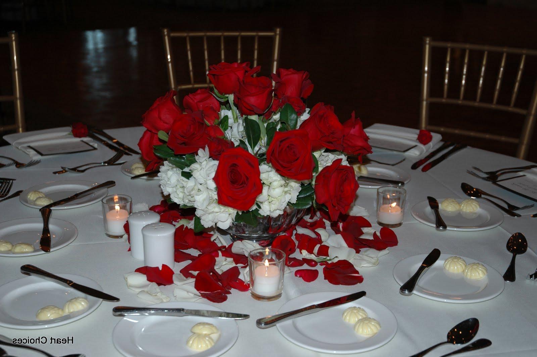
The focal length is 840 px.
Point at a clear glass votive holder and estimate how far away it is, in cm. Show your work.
Pixel: (266, 273)
Edge pixels: (265, 300), (267, 247)
Size in pixels = √((267 − 265)² + (300 − 247)²) = 53 px
Physical size ≈ 7.8 cm
Depth = focal length × physical size ÷ size in pixels = 840 × 7.8 ÷ 53 = 123.6 cm
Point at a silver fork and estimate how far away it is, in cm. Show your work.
Pixel: (98, 163)
Edge pixels: (52, 173), (124, 154)
Size in pixels = √((124 − 52)² + (173 − 154)²) = 74 px
Physical size ≈ 15.6 cm
Depth = focal length × physical size ÷ size in pixels = 840 × 15.6 ÷ 74 = 177.1 cm
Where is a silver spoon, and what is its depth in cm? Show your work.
Pixel: (478, 195)
Edge pixels: (460, 185), (521, 216)
Size in pixels = √((521 − 460)² + (216 − 185)²) = 68 px
Physical size ≈ 12.9 cm
Depth = focal length × physical size ÷ size in pixels = 840 × 12.9 ÷ 68 = 159.4 cm
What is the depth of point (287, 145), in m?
1.19
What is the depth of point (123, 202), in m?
1.42
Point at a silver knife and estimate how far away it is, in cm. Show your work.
Pixel: (175, 312)
Edge pixels: (111, 310), (249, 315)
Size in pixels = √((249 − 111)² + (315 − 310)²) = 138 px
Physical size ≈ 19.2 cm
Depth = focal length × physical size ÷ size in pixels = 840 × 19.2 ÷ 138 = 116.9 cm
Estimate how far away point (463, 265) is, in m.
1.29
